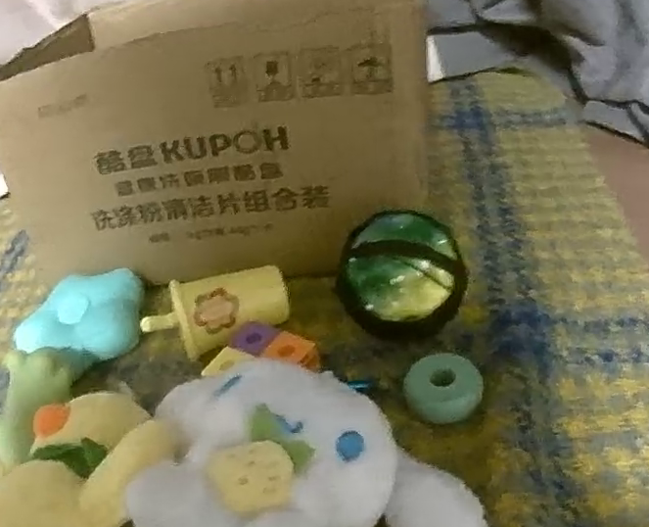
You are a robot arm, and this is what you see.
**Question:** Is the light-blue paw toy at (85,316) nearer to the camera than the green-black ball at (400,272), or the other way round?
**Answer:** green-black ball

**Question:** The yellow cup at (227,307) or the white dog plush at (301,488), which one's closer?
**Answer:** white dog plush

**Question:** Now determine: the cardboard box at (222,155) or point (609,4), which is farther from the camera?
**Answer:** point (609,4)

